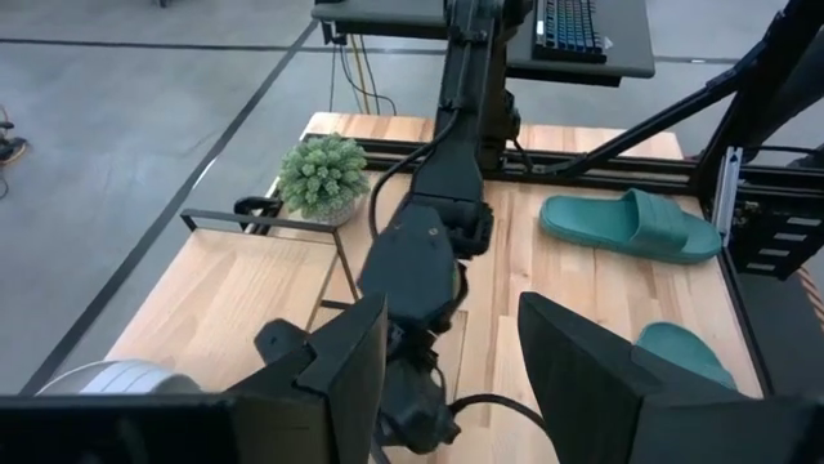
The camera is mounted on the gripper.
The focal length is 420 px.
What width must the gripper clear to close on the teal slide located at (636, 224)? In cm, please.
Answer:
10.1 centimetres
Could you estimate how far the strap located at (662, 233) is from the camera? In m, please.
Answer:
0.603 metres
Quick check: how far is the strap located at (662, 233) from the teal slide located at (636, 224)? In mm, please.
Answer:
41 millimetres
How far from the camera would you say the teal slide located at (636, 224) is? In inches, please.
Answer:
25.0 inches
